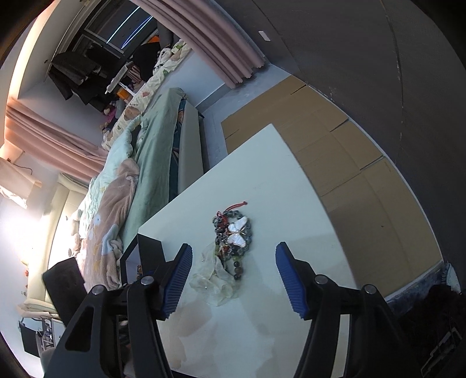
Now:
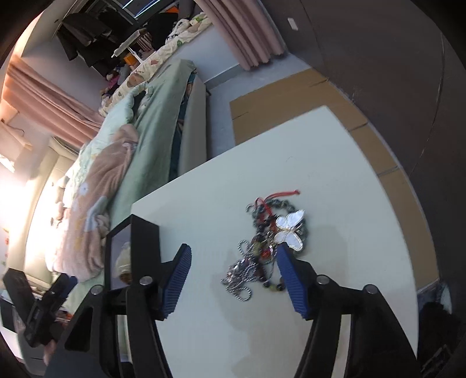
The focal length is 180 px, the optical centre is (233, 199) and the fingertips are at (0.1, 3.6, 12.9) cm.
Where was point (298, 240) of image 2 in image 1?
[243, 240]
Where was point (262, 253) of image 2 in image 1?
[221, 252]
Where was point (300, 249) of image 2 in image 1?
[244, 246]
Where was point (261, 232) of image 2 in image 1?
[219, 236]
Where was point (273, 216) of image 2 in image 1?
[228, 224]
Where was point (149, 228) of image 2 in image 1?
[153, 244]
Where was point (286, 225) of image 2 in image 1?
[234, 229]
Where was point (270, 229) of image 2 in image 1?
[226, 234]
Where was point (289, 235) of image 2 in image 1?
[237, 236]
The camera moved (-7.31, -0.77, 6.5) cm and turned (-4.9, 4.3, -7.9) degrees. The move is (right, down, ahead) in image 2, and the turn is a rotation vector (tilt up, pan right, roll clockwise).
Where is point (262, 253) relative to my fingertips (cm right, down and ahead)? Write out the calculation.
In image 1: (221, 252)
Lens distortion: small
Without the rotation = (221, 252) rotated by (4.9, -4.3, 7.9) degrees = (202, 233)
Parallax in x = 202 - 262 = -60 px
Pixels from centre = 202 - 233 = -31 px
Depth = (focal length * move right - pixels from centre * move ahead) / parallax = (180 * (-7.31) - (-31) * 6.5) / (-60) = (-1315.8 - (-201.5)) / (-60) = -1114.3 / (-60) = 18.6 cm
Right of the camera ≈ 3.2 cm
Down from the camera ≈ 5.9 cm
Offset = (right, down, depth) - fingertips = (3.2, 5.9, 18.6) - (0.1, 3.6, 12.9) = (3.1, 2.3, 5.7) cm
If I closed now, would that point be between the fingertips? no
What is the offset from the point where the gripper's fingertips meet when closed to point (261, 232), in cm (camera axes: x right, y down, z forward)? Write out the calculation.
In image 1: (219, 236)
Lens distortion: small
Without the rotation = (219, 236) rotated by (4.9, -4.3, 7.9) degrees = (202, 217)
Parallax in x = 202 - 261 = -59 px
Pixels from centre = 202 - 233 = -31 px
Depth = (focal length * move right - pixels from centre * move ahead) / parallax = (180 * (-7.31) - (-31) * 6.5) / (-59) = (-1315.8 - (-201.5)) / (-59) = -1114.3 / (-59) = 18.9 cm
Right of the camera = (x - centre x) * depth / focal length = (261 - 233) * 18.9 / 180 = 2.9 cm
Down from the camera = (y - centre y) * depth / focal length = (232 - 199) * 18.9 / 180 = 3.5 cm
Offset = (right, down, depth) - fingertips = (2.9, 3.5, 18.9) - (0.1, 3.6, 12.9) = (2.8, -0.1, 6.0) cm
If I closed now, would that point be between the fingertips? no
